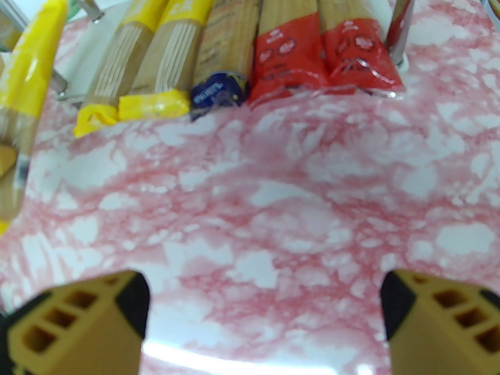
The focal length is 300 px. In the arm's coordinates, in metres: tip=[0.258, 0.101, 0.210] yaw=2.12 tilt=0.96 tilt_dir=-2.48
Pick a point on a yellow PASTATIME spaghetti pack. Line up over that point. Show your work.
Yellow PASTATIME spaghetti pack: pixel (26, 76)
Spot straight below the gripper: (300, 290)
Error right in the image ≈ -0.276 m
Error up in the image ≈ 0.184 m
Image right, in the arm's axes = (cos(yaw), sin(yaw)) = (cos(2.12), sin(2.12)) = (-0.522, 0.853)
Image up, in the arm's axes = (-sin(yaw), cos(yaw)) = (-0.853, -0.522)
Move = error right × image right + error up × image up = -0.276 × (-0.522, 0.853) + 0.184 × (-0.853, -0.522) = (-0.013, -0.331) m
Goal = tip + move = (0.258, 0.101) + (-0.013, -0.331) = (0.245, -0.230) m
Distance to move = √((-0.013)² + (-0.331)²) = 0.331 m
Lined up before the move (within 0.02 m)? 0.331 ≥ 0.02, so no
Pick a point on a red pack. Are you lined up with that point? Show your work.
Red pack: pixel (289, 65)
Spot straight below the gripper: (300, 290)
Error right in the image ≈ 0.006 m (measured parallel to the ground, though from here the point appears left of the landing spot)
Error up in the image ≈ 0.183 m
Image right, in the arm's axes = (cos(yaw), sin(yaw)) = (cos(2.12), sin(2.12)) = (-0.522, 0.853)
Image up, in the arm's axes = (-sin(yaw), cos(yaw)) = (-0.853, -0.522)
Move = error right × image right + error up × image up = 0.006 × (-0.522, 0.853) + 0.183 × (-0.853, -0.522) = (-0.159, -0.090) m
Goal = tip + move = (0.258, 0.101) + (-0.159, -0.090) = (0.099, 0.011) m
Distance to move = √((-0.159)² + (-0.090)²) = 0.183 m
Lined up (within 0.02 m)? 0.183 ≥ 0.02, so no
